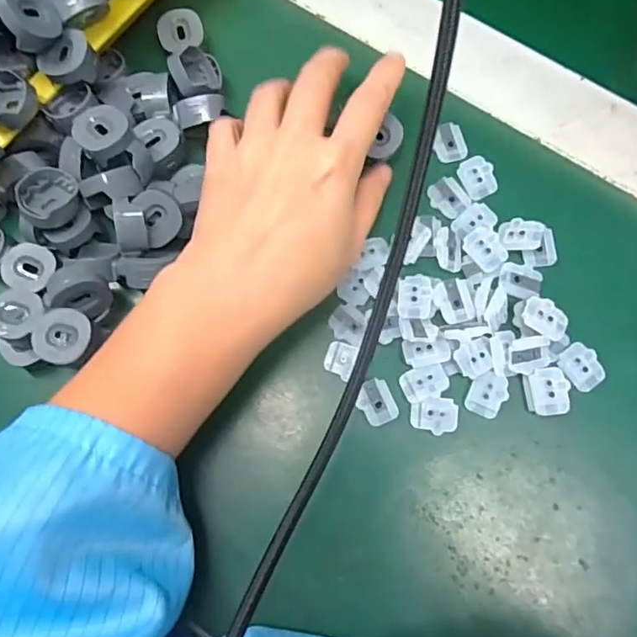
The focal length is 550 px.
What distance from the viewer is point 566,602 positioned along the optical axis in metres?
0.25

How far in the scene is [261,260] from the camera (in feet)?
0.73

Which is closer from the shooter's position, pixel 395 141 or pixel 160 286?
pixel 160 286

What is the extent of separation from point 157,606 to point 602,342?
0.23 meters

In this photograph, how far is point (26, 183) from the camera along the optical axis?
0.26 metres

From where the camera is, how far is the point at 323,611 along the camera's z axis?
0.25 m

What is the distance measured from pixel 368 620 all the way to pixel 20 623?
14.1 centimetres

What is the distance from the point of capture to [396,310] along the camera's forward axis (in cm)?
27.3

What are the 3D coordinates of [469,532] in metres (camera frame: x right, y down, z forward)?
(0.069, 0.098, 0.257)

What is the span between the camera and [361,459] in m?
0.27

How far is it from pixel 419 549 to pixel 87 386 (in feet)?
0.54

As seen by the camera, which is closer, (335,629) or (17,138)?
(335,629)

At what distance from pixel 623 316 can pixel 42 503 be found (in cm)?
26.2

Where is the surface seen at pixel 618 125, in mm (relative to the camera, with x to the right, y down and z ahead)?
(161, -104, 298)

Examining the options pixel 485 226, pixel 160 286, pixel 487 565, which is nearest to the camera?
pixel 160 286

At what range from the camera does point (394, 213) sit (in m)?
0.29

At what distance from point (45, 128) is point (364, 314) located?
18.9 cm

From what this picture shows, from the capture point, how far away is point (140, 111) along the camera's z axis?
287 millimetres

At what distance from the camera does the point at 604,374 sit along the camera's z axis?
0.27m

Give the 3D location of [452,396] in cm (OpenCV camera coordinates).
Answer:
(6.4, 3.7, 26.6)

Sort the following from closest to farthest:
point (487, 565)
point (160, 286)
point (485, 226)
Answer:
1. point (160, 286)
2. point (487, 565)
3. point (485, 226)

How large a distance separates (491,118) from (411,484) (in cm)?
20.0

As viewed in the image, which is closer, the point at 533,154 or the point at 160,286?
the point at 160,286
